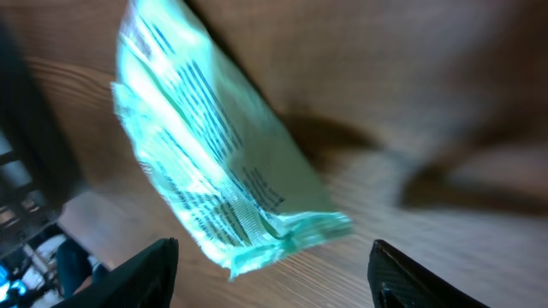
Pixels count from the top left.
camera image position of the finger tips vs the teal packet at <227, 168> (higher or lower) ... lower
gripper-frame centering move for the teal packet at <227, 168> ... left by 2 cm / up by 2 cm
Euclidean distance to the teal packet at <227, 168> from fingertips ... 3 cm
